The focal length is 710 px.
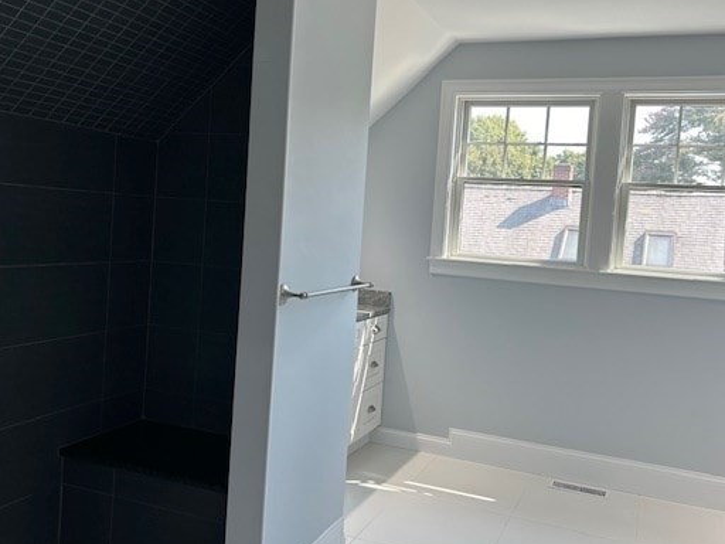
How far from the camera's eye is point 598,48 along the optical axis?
3.46 m

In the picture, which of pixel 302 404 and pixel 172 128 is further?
pixel 172 128

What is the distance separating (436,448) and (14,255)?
2.40 m

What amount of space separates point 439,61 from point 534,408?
1885 mm

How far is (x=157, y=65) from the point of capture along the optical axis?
2.39 m

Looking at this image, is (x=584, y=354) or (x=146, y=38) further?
(x=584, y=354)

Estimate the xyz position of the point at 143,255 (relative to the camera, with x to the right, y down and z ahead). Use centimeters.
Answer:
(-85, -6, 281)

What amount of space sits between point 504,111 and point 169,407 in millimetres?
2224

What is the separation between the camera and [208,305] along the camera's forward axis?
2.75m

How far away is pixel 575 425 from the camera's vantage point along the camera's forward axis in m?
3.60

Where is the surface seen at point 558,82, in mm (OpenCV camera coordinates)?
(986, -951, 3521)

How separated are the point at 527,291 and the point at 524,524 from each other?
45.3 inches

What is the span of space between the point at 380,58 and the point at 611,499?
2.33 metres

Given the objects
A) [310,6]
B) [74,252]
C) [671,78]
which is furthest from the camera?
[671,78]

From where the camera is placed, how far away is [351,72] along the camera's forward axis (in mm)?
2453

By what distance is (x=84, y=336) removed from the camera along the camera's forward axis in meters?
2.60

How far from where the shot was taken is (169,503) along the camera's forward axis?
236cm

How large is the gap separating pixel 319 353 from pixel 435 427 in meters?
1.68

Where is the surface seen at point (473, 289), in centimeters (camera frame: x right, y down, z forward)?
(59, 9, 375)

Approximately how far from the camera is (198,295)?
9.06 ft

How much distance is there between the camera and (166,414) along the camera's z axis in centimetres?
286

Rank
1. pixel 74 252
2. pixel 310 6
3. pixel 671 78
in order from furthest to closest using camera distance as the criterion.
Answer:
pixel 671 78
pixel 74 252
pixel 310 6
